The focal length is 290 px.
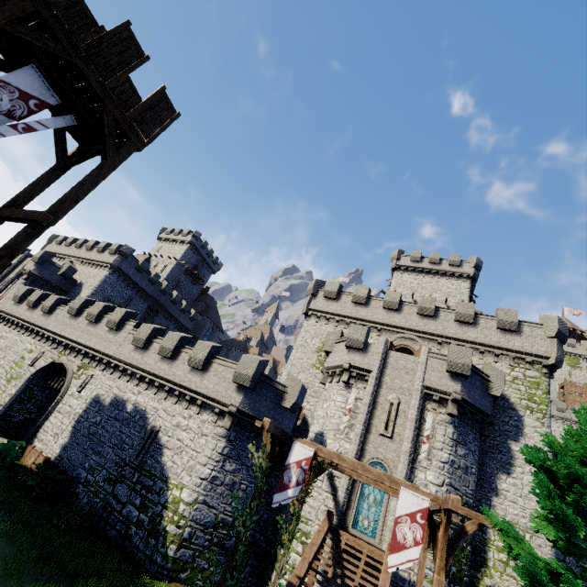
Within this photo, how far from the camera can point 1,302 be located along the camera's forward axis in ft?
107

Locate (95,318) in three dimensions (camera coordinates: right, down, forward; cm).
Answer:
(-1744, 222, 2589)

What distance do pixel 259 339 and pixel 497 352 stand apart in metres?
59.1

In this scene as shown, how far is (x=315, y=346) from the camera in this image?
27.7 meters

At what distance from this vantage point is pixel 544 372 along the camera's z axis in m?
21.4

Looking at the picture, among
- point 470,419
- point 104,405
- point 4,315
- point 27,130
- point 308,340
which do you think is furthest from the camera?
point 4,315

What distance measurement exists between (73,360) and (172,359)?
1038cm

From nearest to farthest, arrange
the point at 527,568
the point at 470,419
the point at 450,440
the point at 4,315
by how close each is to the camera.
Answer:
the point at 527,568
the point at 450,440
the point at 470,419
the point at 4,315

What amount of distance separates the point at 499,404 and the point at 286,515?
16.6 meters

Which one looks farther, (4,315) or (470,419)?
(4,315)

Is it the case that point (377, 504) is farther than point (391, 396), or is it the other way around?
point (391, 396)

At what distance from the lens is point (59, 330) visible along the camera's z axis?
2684 centimetres

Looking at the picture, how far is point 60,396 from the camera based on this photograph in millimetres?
22594

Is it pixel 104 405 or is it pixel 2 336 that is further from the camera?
pixel 2 336

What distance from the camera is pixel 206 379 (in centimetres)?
1961

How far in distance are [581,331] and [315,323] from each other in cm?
6946

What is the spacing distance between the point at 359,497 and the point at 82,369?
22.9 metres

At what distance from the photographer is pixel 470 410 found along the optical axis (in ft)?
61.9

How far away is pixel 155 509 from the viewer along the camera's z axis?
1623 cm

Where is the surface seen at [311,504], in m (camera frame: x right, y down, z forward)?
(1.08, 12.81, 17.78)

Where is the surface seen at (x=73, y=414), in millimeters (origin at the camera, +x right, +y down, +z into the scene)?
(-16103, 8842, 21516)

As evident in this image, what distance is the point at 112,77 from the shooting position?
9414 millimetres

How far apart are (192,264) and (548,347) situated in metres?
58.5
